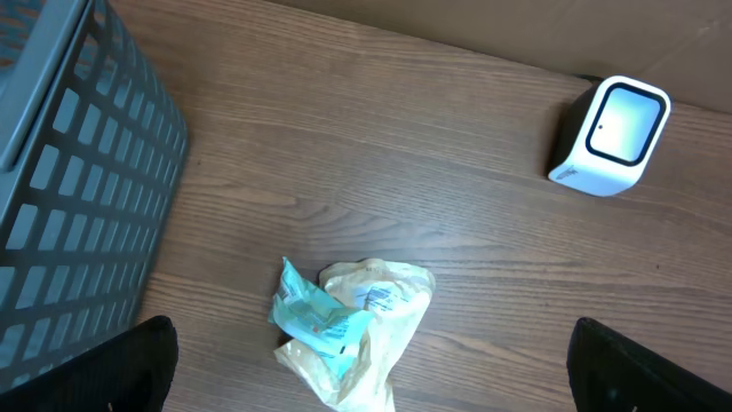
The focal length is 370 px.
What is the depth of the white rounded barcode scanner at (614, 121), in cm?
42.8
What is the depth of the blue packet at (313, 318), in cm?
38.5
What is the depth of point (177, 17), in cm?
48.6
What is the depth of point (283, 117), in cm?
47.5
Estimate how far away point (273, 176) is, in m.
0.463
